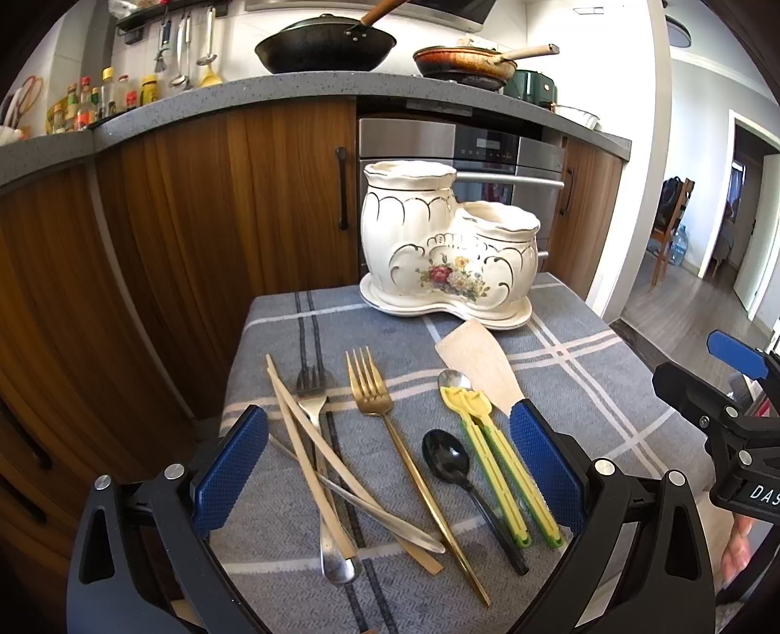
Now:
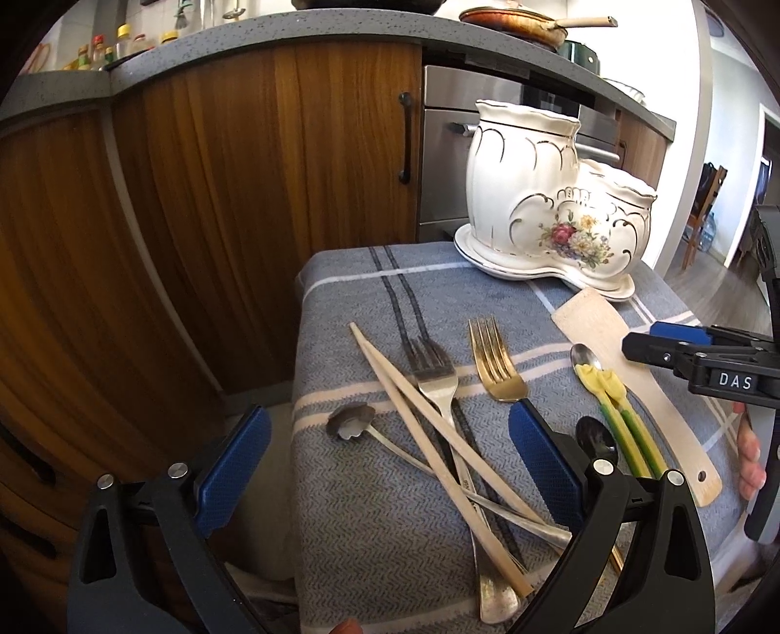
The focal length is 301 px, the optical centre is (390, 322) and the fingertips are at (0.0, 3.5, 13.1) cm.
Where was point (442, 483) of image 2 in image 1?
[303, 469]
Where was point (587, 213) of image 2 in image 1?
[459, 254]
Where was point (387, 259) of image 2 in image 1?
[306, 302]
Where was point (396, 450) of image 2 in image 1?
[279, 445]
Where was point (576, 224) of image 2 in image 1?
[451, 265]
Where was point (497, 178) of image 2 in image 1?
[376, 234]
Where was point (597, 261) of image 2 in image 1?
[476, 295]
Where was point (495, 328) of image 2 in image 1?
[369, 358]
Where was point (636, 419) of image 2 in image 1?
[495, 434]
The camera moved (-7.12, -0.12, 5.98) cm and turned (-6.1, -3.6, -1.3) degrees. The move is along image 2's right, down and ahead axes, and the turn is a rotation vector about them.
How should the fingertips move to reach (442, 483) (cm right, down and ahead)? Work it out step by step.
Match in image 1: (303, 469)
Lens distortion: too large to triangulate
Depth ≈ 12.2 cm
Right of the camera ≈ 2.4 cm
Down from the camera ≈ 7.3 cm
From the fingertips = (right, down, depth) − fingertips = (2.4, 7.3, 12.2) − (0.0, 3.5, 13.1) = (2.4, 3.8, -0.9) cm
Would the fingertips close on that exact spot? no
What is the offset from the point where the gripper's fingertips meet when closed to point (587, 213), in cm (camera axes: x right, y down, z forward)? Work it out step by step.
Match in image 1: (459, 254)
Lens distortion: too large to triangulate
Depth ≈ 18.1 cm
Right of the camera ≈ 14.9 cm
Down from the camera ≈ -8.3 cm
From the fingertips = (right, down, depth) − fingertips = (14.9, -8.3, 18.1) − (0.0, 3.5, 13.1) = (14.9, -11.8, 5.0) cm
Would the fingertips close on that exact spot? no
